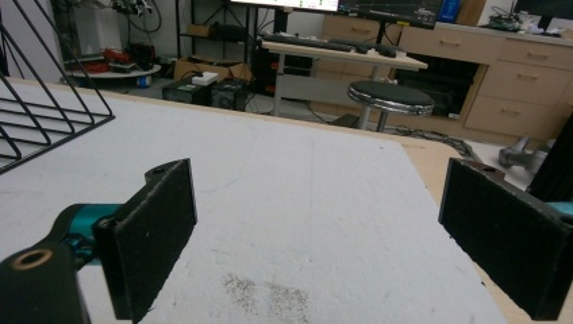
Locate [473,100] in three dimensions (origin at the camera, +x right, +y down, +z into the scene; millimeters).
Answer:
(1490, -484, 2327)

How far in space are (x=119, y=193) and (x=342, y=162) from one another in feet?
0.747

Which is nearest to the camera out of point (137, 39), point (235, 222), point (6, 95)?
point (235, 222)

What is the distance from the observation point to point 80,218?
0.069 m

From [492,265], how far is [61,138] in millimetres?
380

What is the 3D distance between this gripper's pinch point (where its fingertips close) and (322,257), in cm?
11.3

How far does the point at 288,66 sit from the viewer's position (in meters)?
2.663

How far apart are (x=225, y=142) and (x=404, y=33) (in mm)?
2274

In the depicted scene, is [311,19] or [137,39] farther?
[137,39]

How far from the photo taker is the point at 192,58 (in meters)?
2.789

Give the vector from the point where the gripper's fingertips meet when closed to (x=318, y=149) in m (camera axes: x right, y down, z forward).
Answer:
(0.030, -0.021, 0.253)

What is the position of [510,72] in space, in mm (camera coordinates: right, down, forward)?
(1678, -669, 2189)

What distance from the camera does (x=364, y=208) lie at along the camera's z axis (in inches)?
10.42

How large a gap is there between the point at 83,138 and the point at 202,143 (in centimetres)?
12.6

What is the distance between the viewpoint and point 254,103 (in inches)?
105.28

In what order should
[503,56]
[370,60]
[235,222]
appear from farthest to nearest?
[503,56]
[370,60]
[235,222]

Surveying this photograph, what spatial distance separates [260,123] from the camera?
0.418m

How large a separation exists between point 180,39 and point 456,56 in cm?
245.9

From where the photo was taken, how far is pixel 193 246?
0.200 metres

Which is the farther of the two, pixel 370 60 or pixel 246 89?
pixel 246 89

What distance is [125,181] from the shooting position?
25.5 centimetres

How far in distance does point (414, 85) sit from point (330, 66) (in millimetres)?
730

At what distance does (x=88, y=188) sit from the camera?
0.241 meters

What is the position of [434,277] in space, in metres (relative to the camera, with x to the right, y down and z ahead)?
(0.101, 0.080, 0.201)

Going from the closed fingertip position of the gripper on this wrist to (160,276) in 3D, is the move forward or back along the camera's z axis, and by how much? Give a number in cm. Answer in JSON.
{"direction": "back", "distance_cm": 3.6}

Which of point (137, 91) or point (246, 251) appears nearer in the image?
point (246, 251)

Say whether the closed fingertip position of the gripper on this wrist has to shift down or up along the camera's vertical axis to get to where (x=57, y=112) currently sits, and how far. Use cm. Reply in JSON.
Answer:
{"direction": "up", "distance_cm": 6.8}
